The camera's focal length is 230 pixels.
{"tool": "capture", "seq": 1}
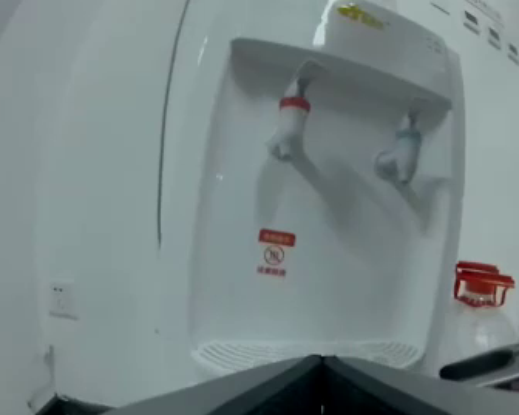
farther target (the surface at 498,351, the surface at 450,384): surface at 498,351
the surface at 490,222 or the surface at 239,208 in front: surface at 239,208
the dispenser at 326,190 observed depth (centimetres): 22.7
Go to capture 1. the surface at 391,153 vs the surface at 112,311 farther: surface at 112,311
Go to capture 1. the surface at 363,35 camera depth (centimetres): 20.6
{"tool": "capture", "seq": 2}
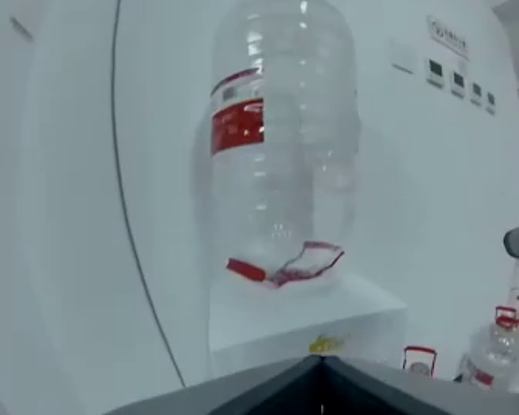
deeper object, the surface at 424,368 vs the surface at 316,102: surface at 424,368
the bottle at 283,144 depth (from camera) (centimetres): 29.9
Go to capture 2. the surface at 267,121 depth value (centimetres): 29.5
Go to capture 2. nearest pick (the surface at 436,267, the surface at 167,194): surface at 167,194
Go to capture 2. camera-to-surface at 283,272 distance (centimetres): 36.7
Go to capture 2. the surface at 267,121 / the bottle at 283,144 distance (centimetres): 3.5
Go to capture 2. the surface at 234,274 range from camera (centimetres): 36.3
